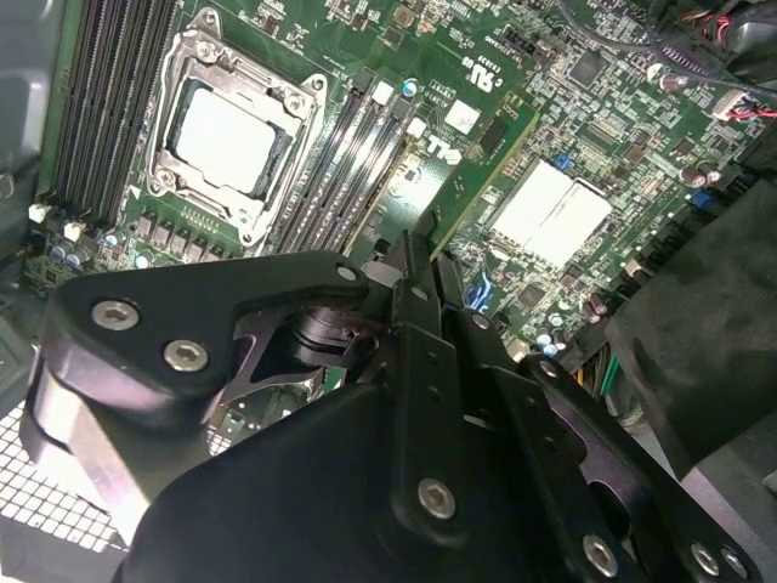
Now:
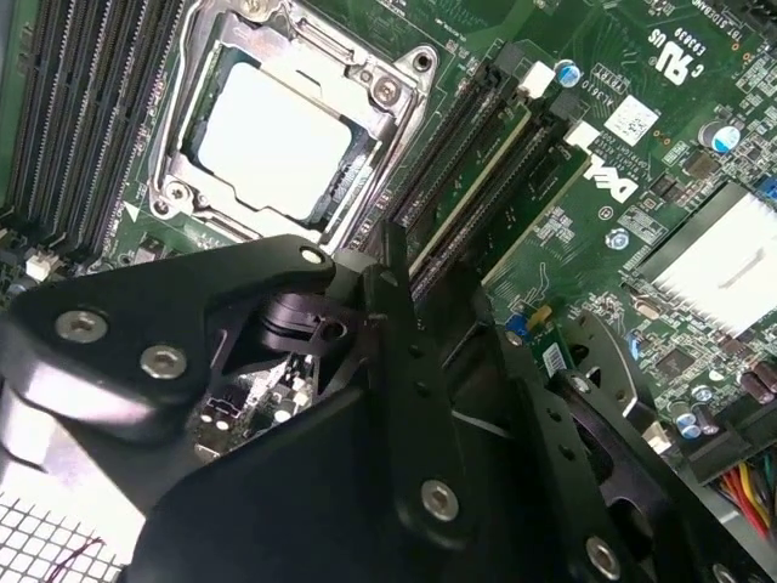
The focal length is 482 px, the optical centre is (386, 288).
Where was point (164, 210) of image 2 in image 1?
[157, 190]
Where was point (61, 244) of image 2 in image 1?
[87, 216]
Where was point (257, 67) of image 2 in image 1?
[211, 91]
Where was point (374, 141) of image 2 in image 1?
[291, 137]
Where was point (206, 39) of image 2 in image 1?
[179, 74]
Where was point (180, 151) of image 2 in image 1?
[165, 148]
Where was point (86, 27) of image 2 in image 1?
[103, 69]
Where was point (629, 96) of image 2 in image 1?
[457, 101]
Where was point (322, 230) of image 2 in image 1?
[263, 200]
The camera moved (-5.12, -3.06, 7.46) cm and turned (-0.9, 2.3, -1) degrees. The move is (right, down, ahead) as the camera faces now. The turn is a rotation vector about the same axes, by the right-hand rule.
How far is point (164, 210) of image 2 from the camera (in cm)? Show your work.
In image 1: (157, 190)
Lens distortion: small
Corrected for the turn = (157, 190) rotated by (0.9, -2.3, 1) degrees = (134, 176)
Shift in y = 176 - 210 = -34 px
Pixels from centre = 176 - 288 = -112 px
Depth = (focal length × move down - pixels from centre × move ahead) / shift = (482 × (-3.06) - (-112) × 7.46) / (-34) = (-1474.92 - (-835.52)) / (-34) = -639.4 / (-34) = 18.8 cm
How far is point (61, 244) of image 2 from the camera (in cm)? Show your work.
In image 1: (87, 216)
Lens distortion: small
Corrected for the turn = (87, 216) rotated by (0.9, -2.3, 1) degrees = (60, 201)
Shift in y = 201 - 244 = -43 px
Pixels from centre = 201 - 288 = -87 px
Depth = (focal length × move down - pixels from centre × move ahead) / shift = (482 × (-3.06) - (-87) × 7.46) / (-43) = (-1474.92 - (-649.02)) / (-43) = -825.9 / (-43) = 19.2 cm
